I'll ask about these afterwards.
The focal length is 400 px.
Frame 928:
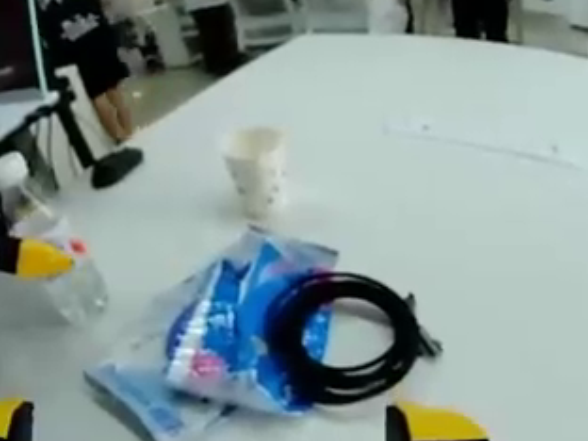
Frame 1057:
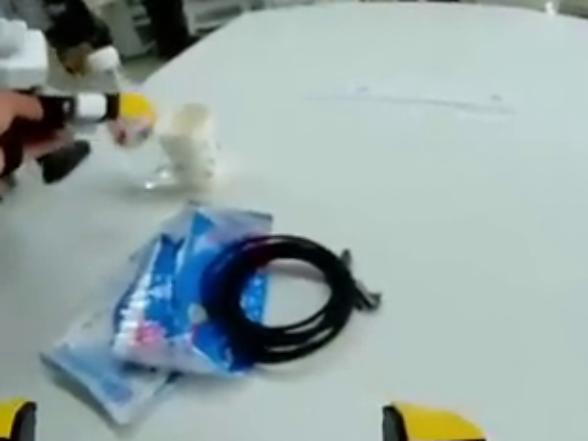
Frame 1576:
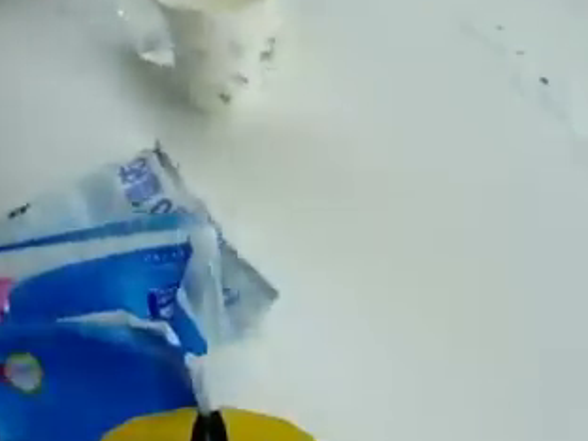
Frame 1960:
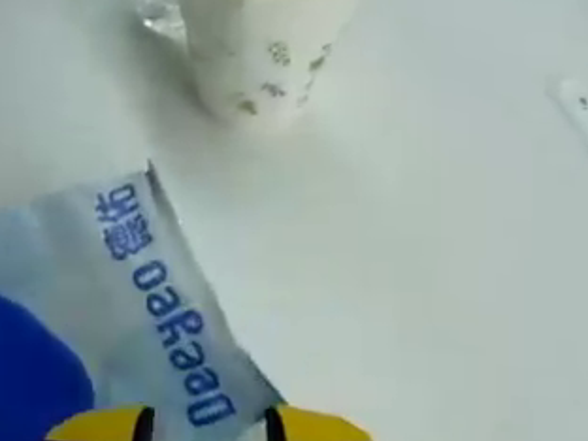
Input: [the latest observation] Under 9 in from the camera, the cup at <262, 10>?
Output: yes
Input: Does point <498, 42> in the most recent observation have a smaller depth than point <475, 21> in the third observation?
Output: yes
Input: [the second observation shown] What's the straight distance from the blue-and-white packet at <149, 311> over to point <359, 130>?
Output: around 12.7 in
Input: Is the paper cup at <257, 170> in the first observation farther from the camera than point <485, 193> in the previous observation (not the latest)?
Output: yes
